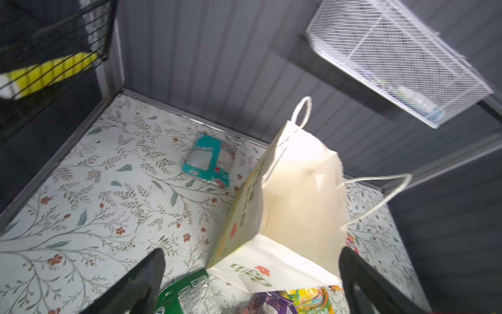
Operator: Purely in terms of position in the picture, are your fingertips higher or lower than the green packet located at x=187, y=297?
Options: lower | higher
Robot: higher
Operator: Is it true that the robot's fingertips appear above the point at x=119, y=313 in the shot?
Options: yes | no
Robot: yes
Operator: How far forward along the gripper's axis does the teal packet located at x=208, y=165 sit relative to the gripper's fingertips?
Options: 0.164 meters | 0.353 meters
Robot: 0.353 meters
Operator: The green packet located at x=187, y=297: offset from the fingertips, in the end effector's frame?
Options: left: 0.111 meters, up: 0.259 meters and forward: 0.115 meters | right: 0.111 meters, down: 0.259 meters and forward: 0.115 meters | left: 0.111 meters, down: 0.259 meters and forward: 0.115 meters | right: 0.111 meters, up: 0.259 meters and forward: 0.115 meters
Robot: left: 0.111 meters, down: 0.259 meters and forward: 0.115 meters
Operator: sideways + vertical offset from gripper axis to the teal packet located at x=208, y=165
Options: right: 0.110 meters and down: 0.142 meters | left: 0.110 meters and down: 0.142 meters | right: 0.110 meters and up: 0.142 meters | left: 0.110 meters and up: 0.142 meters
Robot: left: 0.110 meters and down: 0.142 meters
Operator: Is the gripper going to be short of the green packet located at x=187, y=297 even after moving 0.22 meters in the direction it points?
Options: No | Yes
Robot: No
